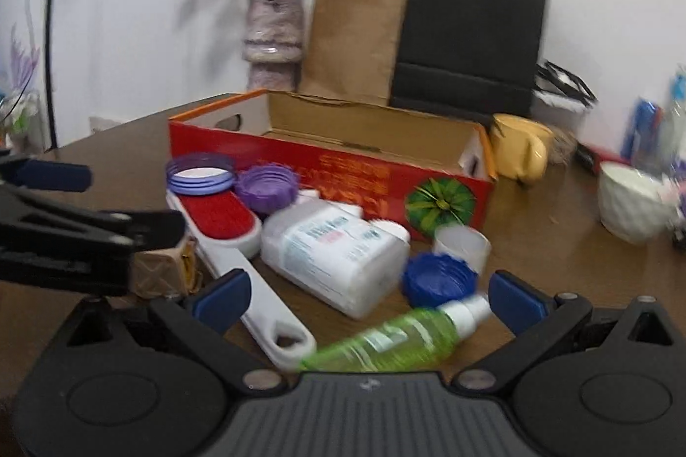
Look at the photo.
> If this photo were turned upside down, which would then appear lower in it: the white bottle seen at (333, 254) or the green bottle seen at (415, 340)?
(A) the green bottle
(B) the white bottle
(B) the white bottle
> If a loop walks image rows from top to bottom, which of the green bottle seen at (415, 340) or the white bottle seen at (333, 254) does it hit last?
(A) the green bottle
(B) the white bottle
(A) the green bottle
